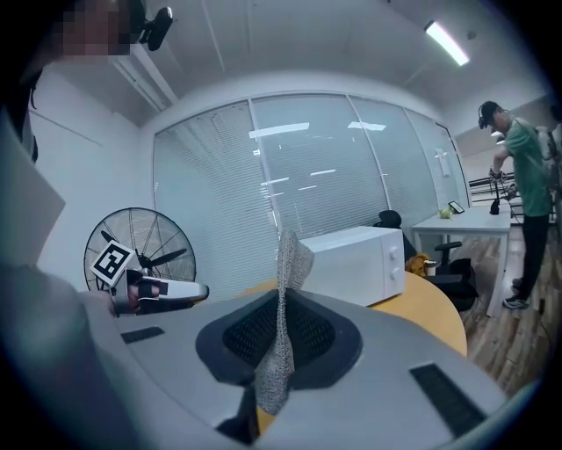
| the point at x=344, y=127 distance from viewpoint | 1060 mm |
| depth reading for the point at x=335, y=120 | 1054 mm |
| camera-to-point at x=340, y=190 distance | 1053 mm |
| the point at x=162, y=216 depth (from camera) | 716 mm |
| viewer distance to the point at x=301, y=108 | 1033 mm |
| the point at x=202, y=149 depth from viewpoint | 975 mm |
| direct distance the point at x=344, y=127–the point at x=340, y=190 | 680 mm |
| the point at x=206, y=158 ↔ the point at x=301, y=108 distance | 1002 mm |
